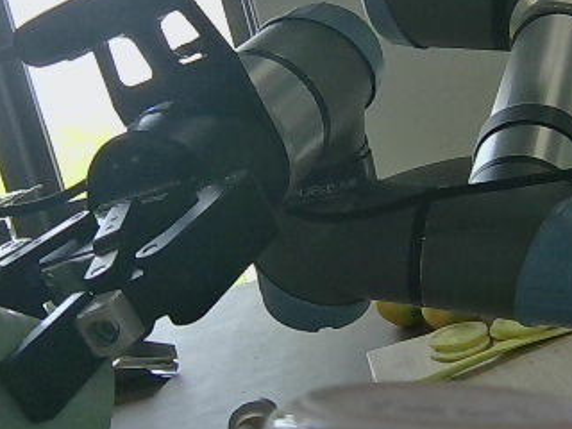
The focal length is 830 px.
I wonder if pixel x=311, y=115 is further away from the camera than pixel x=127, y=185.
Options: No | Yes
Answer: Yes
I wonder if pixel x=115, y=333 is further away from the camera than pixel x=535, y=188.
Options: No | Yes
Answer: No
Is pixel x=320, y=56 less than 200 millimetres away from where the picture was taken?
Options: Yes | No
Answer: No
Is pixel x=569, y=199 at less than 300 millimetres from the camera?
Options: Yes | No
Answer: No
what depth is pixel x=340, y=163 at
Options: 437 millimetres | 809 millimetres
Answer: 437 millimetres
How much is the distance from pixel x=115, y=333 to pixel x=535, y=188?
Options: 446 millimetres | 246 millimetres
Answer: 246 millimetres
